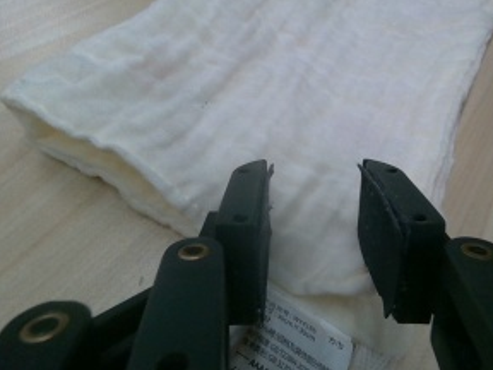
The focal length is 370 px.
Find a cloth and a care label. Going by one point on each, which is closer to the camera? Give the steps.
Cloth: pixel (295, 64), depth ~ 15.2 cm
Care label: pixel (295, 345), depth ~ 10.3 cm
Depths: 10.3 < 15.2
Closer to the camera: care label
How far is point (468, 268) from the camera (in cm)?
6.4
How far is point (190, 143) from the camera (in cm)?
10.7
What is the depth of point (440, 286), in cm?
7.2
